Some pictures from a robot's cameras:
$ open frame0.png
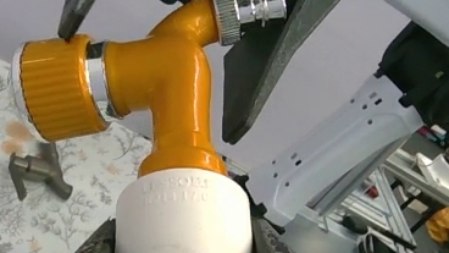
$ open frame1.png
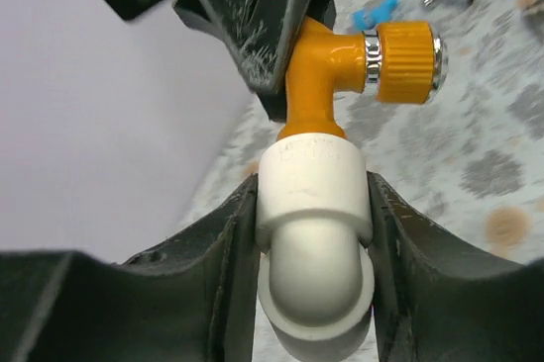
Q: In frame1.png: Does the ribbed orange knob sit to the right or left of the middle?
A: right
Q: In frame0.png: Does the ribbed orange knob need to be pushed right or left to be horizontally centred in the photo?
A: right
